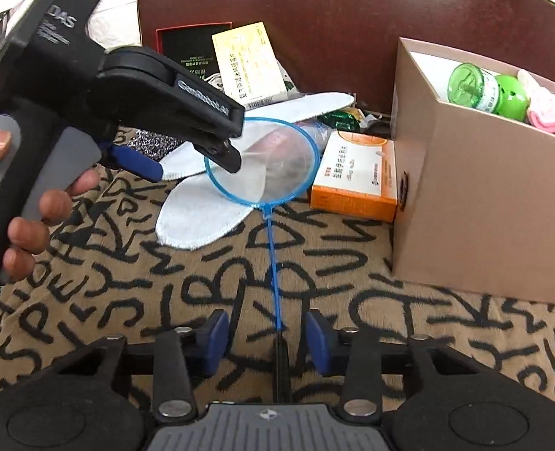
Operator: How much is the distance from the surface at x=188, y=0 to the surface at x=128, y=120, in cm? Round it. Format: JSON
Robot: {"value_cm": 33}
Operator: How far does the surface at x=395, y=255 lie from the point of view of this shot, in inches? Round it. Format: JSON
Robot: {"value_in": 7}
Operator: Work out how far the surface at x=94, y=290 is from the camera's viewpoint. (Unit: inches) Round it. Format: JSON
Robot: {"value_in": 7}
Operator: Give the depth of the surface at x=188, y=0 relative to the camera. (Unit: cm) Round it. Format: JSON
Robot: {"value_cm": 34}
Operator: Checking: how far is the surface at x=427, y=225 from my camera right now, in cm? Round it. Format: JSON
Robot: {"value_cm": 16}
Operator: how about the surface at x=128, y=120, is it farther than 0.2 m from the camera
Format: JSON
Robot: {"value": false}
